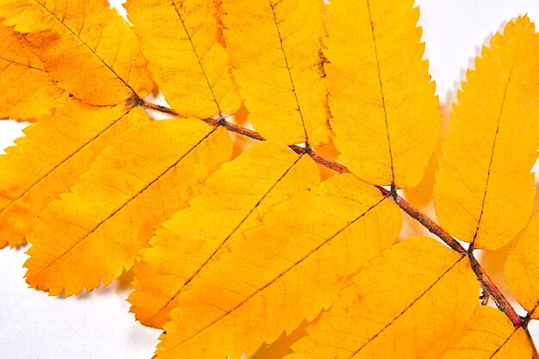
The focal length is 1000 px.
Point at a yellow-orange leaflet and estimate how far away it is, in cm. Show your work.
Pixel: (281, 270)
Edges: (158, 356), (382, 196)
Apparent span = sqrt((382 - 158)**2 + (356 - 196)**2) = 275 px
Real span ~ 4.6 cm
Distance from the camera = focal length * real span / apparent span = 1000 * 4.6 / 275 = 16.7 cm
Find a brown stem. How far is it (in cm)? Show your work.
Pixel: (397, 200)
Edges: (145, 103), (538, 358)
Apparent span = sqrt((538 - 145)**2 + (358 - 103)**2) = 468 px
Real span ~ 8.1 cm
Distance from the camera = focal length * real span / apparent span = 1000 * 8.1 / 468 = 17.3 cm
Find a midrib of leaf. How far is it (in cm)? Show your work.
Pixel: (279, 275)
Edges: (160, 354), (386, 199)
Apparent span = sqrt((386 - 160)**2 + (354 - 199)**2) = 274 px
Real span ~ 4.5 cm
Distance from the camera = focal length * real span / apparent span = 1000 * 4.5 / 274 = 16.4 cm
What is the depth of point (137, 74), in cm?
17.6
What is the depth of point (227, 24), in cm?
16.6
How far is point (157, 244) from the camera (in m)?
0.170
